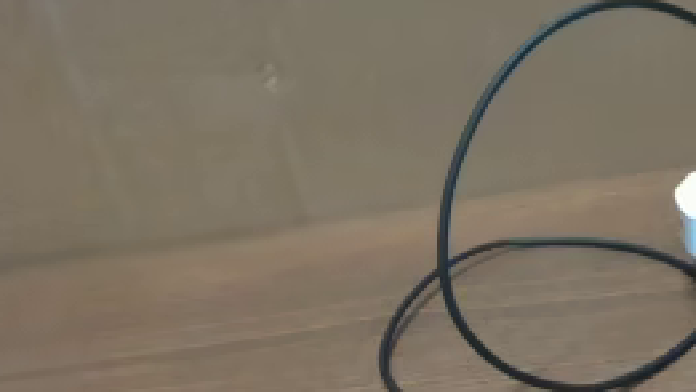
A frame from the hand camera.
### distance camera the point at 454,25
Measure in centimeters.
About 59cm.

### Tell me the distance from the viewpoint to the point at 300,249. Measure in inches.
About 24in.

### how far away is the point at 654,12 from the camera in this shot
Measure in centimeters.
About 56cm.

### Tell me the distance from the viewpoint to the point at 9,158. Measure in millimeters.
About 691mm.

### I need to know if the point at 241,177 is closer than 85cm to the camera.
Yes.

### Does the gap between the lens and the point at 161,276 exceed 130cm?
No.

